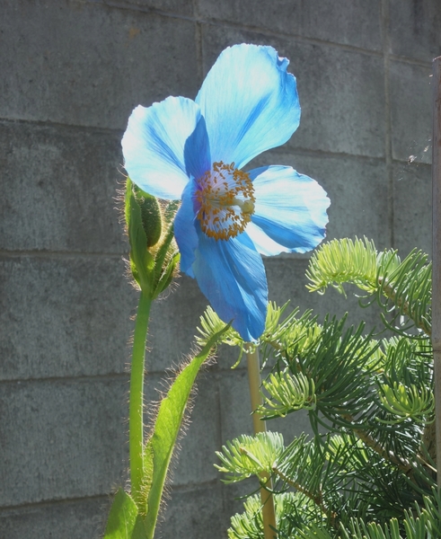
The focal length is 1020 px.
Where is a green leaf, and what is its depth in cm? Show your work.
Location: (138, 242)
Opposite edges: (127, 179), (149, 296)
Apparent size = √((149 - 127)² + (296 - 179)²) = 119 px
True size ≈ 3.9 cm
Distance from the camera = focal length × true size / apparent size = 1020 × 3.9 / 119 = 33.4 cm
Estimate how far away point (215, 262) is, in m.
0.348
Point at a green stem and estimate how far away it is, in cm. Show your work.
Location: (137, 397)
Opposite edges: (134, 499), (141, 291)
Apparent size = √((141 - 134)² + (499 - 291)²) = 208 px
True size ≈ 6.7 cm
Distance from the camera = focal length × true size / apparent size = 1020 × 6.7 / 208 = 32.9 cm
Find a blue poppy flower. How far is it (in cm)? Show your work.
Location: (222, 184)
Opposite edges: (222, 52), (249, 338)
Apparent size = √((249 - 222)² + (338 - 52)²) = 287 px
True size ≈ 9.9 cm
Distance from the camera = focal length × true size / apparent size = 1020 × 9.9 / 287 = 35.2 cm
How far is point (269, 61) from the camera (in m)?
0.348
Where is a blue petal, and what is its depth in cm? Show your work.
Location: (248, 103)
Opposite edges: (236, 167), (260, 47)
Apparent size = √((260 - 236)² + (167 - 47)²) = 122 px
True size ≈ 4.2 cm
Distance from the camera = focal length × true size / apparent size = 1020 × 4.2 / 122 = 35.1 cm
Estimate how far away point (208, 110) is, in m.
0.349
